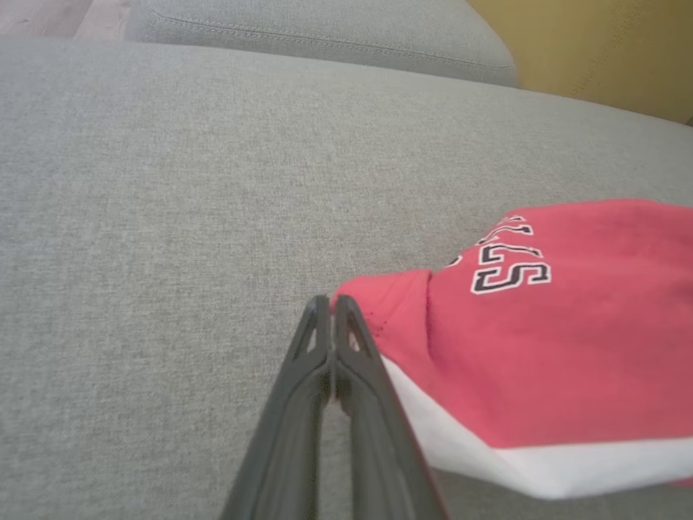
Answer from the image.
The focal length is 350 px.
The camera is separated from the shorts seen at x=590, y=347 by 11 centimetres.
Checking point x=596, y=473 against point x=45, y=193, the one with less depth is point x=596, y=473.
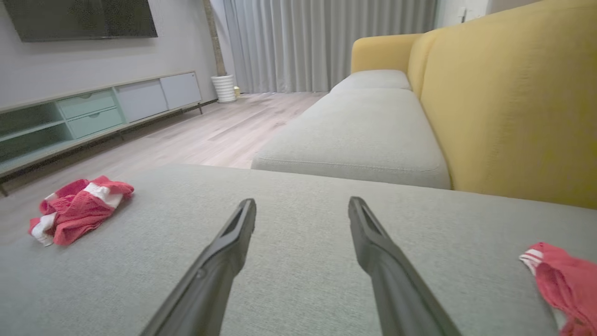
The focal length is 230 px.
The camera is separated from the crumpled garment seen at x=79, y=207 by 36 centimetres.
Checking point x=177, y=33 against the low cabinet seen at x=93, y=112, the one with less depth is the low cabinet seen at x=93, y=112.
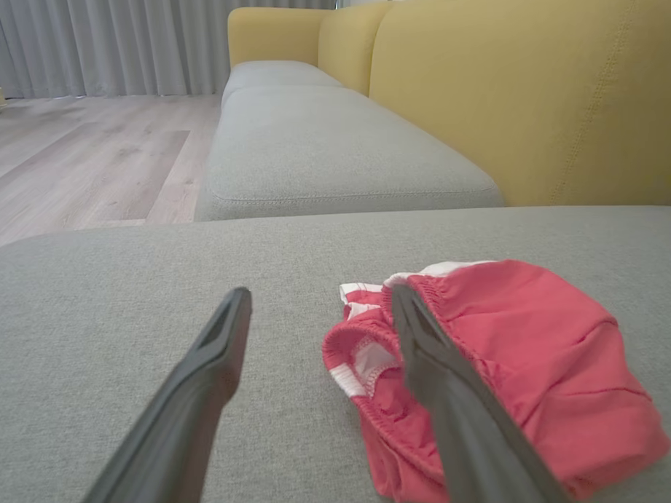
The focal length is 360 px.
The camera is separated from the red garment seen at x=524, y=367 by 18 centimetres.
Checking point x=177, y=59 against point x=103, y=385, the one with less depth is point x=103, y=385.
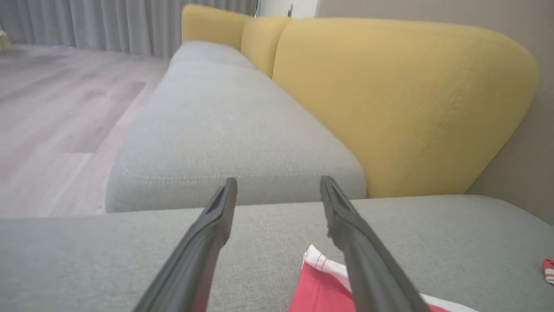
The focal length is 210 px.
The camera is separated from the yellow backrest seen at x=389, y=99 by 52 centimetres.
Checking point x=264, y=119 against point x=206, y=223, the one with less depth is point x=206, y=223.
